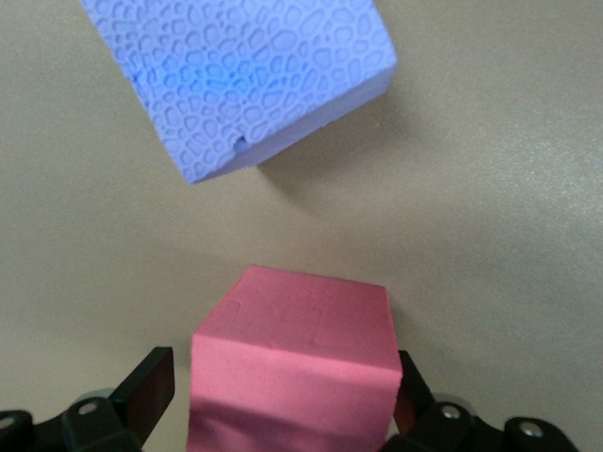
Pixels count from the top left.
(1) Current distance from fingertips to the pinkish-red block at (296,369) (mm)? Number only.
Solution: 68
